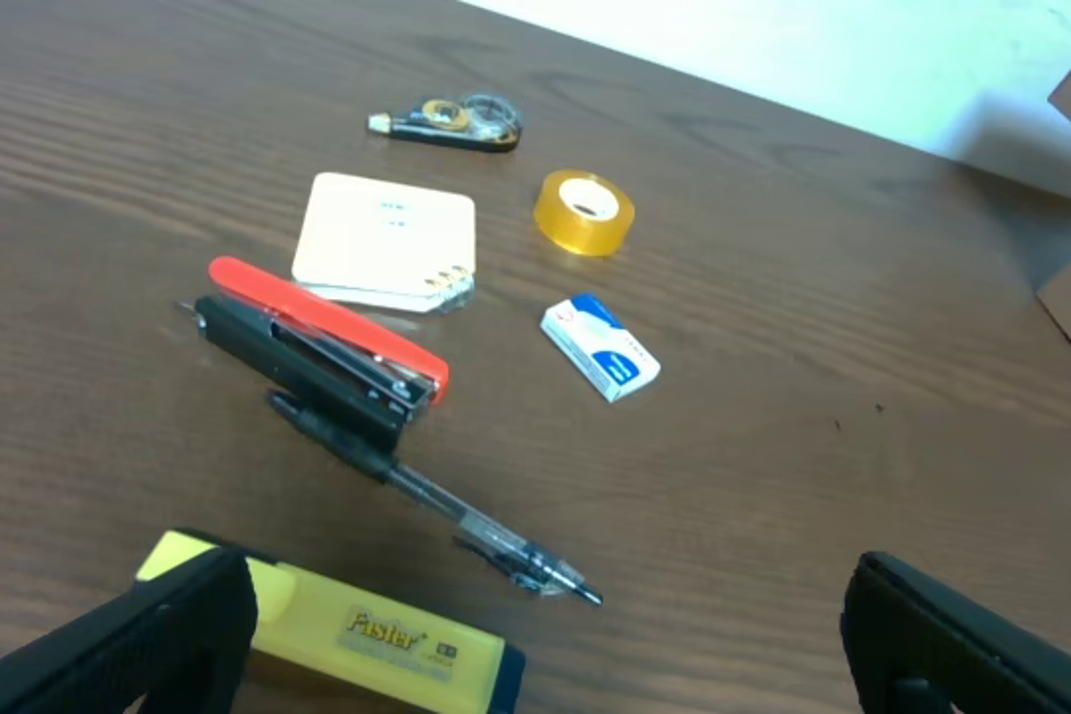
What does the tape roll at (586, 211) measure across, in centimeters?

Roughly 5.2 centimeters

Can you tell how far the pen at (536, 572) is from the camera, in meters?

Roughly 0.227 meters

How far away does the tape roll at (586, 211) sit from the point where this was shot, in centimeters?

Roughly 36.2 centimeters

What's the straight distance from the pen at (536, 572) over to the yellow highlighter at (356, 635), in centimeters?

Roughly 6.5 centimeters

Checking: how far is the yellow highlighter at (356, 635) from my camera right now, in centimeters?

Roughly 19.0 centimeters

